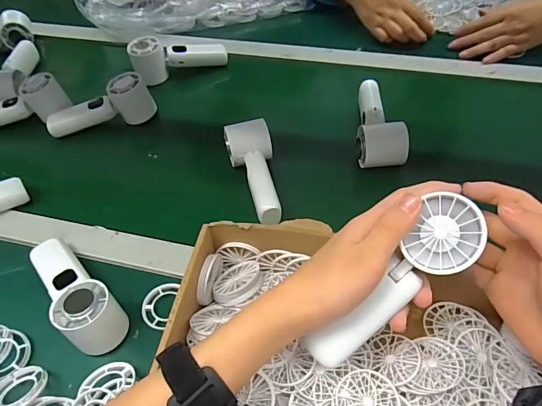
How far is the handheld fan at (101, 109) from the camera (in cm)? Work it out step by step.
Edges: (52, 136), (145, 84)
True size ~ 15.9 cm
Size in the image = sqrt((145 - 52)**2 + (136 - 84)**2) = 107 px
Focal length ~ 410 px
Depth = focal length * true size / size in the image = 410 * 15.9 / 107 = 60.9 cm
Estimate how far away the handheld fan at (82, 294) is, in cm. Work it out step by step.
Edges: (29, 252), (118, 345)
True size ~ 13.2 cm
Size in the image = sqrt((118 - 29)**2 + (345 - 252)**2) = 129 px
Depth = focal length * true size / size in the image = 410 * 13.2 / 129 = 42.0 cm
